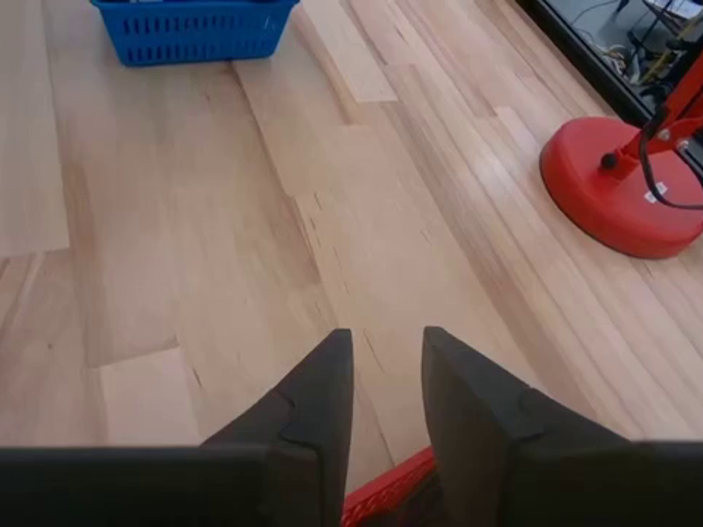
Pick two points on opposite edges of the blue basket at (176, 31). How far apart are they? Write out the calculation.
Actual size: about 13.0 cm
Opposite edges: (109, 32), (281, 32)
Size in pixels = 281 - 109 = 172 px
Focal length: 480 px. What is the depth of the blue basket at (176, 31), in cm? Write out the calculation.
Distance = focal length * actual size / size in pixels = 480 * 13.0 / 172 = 36.3 cm
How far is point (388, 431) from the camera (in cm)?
26.3
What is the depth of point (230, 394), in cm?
25.4
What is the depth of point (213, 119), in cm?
36.0
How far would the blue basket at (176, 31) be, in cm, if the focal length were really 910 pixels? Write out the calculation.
Distance = focal length * actual size / size in pixels = 910 * 13.0 / 172 = 68.8 cm
